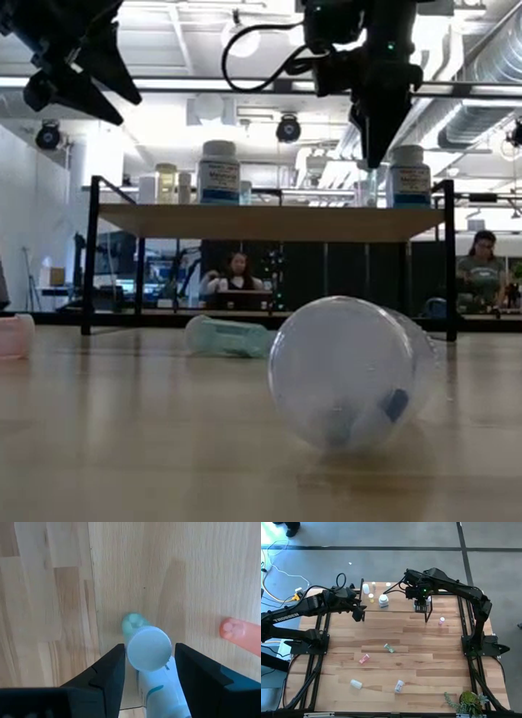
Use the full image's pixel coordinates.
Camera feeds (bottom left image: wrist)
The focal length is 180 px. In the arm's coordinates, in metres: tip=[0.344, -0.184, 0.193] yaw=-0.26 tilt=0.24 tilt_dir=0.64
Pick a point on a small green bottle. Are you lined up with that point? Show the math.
Small green bottle: at (133, 623)
Where the gripper would land: (153, 650)
Error right in the image ≈ -0.007 m
Error up in the image ≈ 0.008 m
Image right, in the arm's axes = (cos(yaw), sin(yaw)) = (cos(-0.26), sin(-0.26)) = (0.966, -0.257)
Image up, in the arm's axes = (-sin(yaw), cos(yaw)) = (0.257, 0.966)
Move = error right · image right + error up · image up = -0.007 · (0.966, -0.257) + 0.008 · (0.257, 0.966) = (-0.005, 0.010) m
Goal = tip + move = (0.344, -0.184) + (-0.005, 0.010) = (0.339, -0.174) m
Distance to move = √((-0.005)² + 0.010²) = 0.011 m
Lined up (within 0.02 m)? 0.011 < 0.02, so yes
